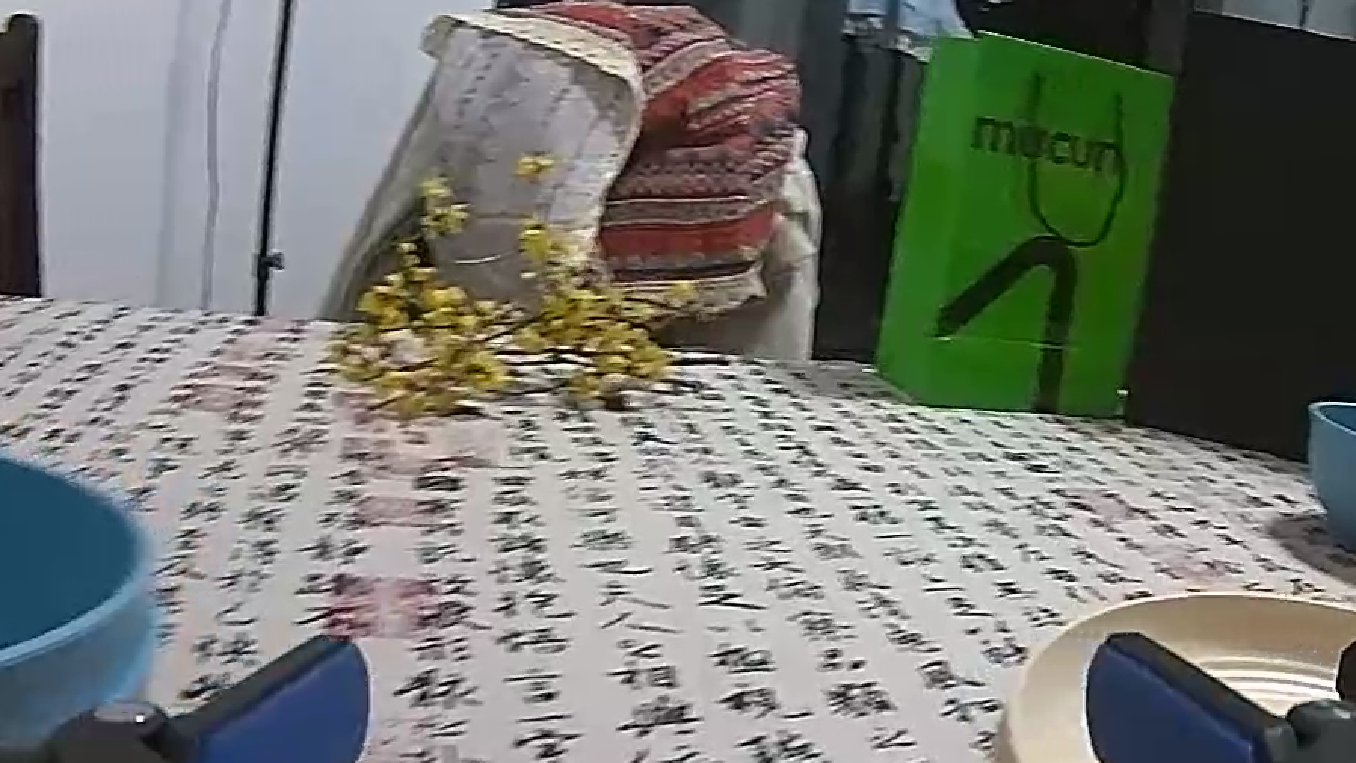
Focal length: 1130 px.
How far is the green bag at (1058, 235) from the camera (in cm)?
90.7
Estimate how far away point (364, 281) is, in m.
1.41
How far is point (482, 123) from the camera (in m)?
1.28
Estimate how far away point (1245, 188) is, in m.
0.82
